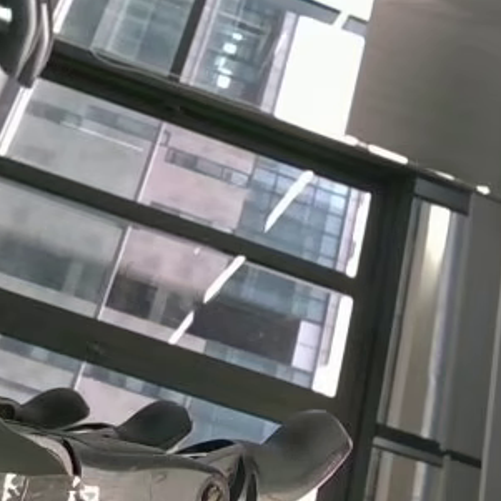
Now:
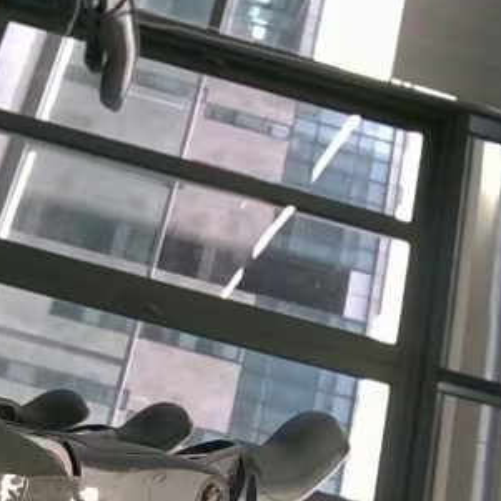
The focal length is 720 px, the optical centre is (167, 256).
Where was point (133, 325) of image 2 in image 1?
[79, 365]
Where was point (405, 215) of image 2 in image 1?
[352, 271]
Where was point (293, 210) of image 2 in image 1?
[244, 260]
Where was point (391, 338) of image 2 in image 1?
[332, 392]
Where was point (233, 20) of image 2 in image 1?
[198, 69]
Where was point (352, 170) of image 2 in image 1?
[307, 221]
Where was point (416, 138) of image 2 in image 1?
[366, 196]
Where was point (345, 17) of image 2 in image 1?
[304, 73]
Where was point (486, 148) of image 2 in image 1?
[433, 211]
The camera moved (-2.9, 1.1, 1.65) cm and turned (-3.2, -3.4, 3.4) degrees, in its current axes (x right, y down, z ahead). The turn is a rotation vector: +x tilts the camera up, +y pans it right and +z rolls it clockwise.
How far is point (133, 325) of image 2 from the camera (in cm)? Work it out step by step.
Same point in image 1: (79, 365)
Lens distortion: small
Without the rotation = (79, 365) rotated by (3.2, 3.4, -3.4) degrees = (128, 327)
Parallax in x = 128 - 133 = -5 px, too small to triangulate
Depth ~ 264.5 cm
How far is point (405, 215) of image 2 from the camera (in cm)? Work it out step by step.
Same point in image 1: (352, 271)
Lens distortion: small
Without the rotation = (352, 271) rotated by (3.2, 3.4, -3.4) degrees = (398, 218)
Parallax in x = 398 - 405 = -7 px, too small to triangulate
Depth ~ 278.4 cm
